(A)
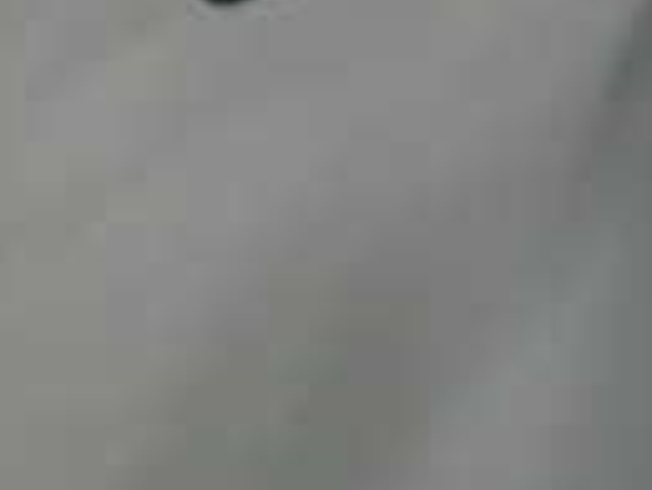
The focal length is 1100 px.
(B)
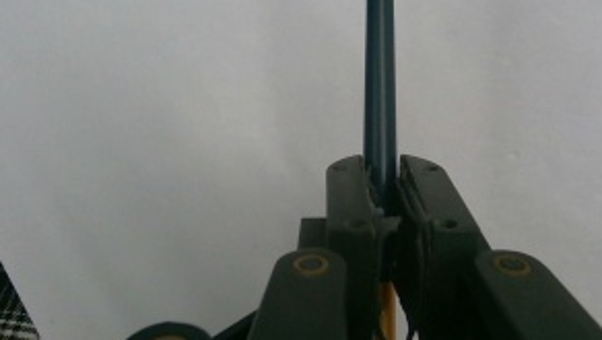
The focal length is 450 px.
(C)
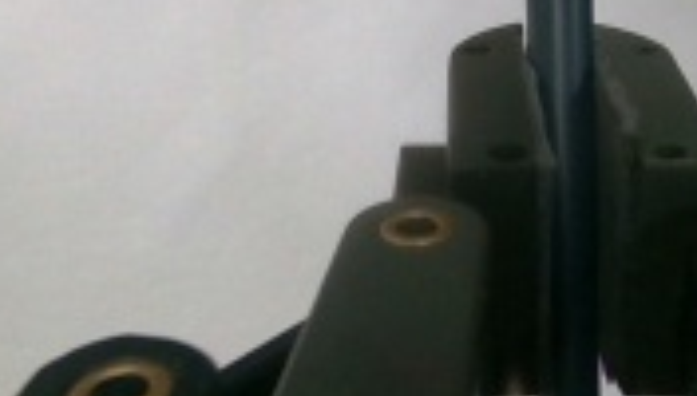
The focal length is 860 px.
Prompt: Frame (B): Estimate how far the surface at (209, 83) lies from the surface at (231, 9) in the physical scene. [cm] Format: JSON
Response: {"value_cm": 3.3}

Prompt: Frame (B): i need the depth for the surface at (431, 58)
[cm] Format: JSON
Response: {"value_cm": 17.0}

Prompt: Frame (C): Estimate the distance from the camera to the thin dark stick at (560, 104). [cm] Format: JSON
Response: {"value_cm": 10.1}

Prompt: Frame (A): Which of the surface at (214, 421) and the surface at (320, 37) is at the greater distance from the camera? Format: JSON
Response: {"value": "surface at (320, 37)"}

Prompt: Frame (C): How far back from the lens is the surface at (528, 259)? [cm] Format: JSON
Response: {"value_cm": 8.8}

